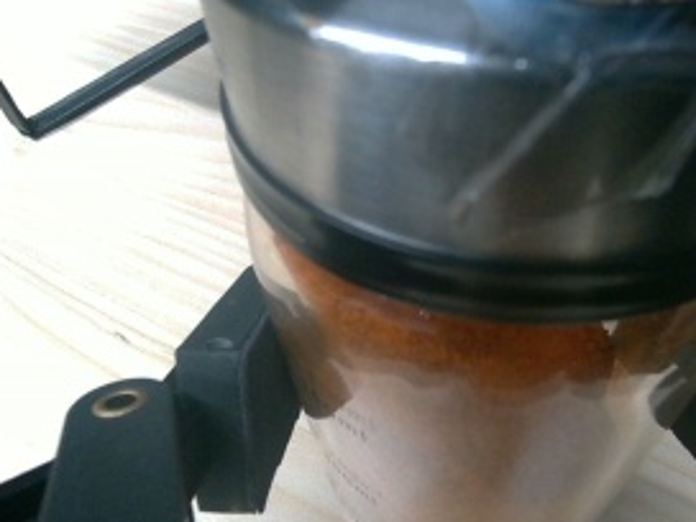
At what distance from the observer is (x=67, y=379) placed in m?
0.219

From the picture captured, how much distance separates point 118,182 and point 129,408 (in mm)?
248

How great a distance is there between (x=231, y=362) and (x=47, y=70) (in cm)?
36.5

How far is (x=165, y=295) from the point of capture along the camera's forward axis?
0.242m

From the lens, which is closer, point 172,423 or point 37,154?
point 172,423

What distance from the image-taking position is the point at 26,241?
0.883 feet

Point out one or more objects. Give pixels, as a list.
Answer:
- steel lid [495, 111]
- glass spice jar [482, 369]

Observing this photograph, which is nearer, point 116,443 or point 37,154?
point 116,443

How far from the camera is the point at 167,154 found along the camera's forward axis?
30.4 centimetres

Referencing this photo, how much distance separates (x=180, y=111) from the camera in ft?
1.086

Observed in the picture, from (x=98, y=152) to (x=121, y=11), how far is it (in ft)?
0.541

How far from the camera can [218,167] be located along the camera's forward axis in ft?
0.964

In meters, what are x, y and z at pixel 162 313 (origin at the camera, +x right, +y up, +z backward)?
(-0.073, -0.021, -0.236)

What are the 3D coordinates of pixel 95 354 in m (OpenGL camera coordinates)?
(-0.094, -0.035, -0.225)

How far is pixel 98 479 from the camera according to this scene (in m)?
0.057

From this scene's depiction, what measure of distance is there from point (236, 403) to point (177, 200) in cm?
22.3

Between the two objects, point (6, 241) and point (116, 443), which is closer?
point (116, 443)

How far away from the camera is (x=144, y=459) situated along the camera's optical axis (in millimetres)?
59
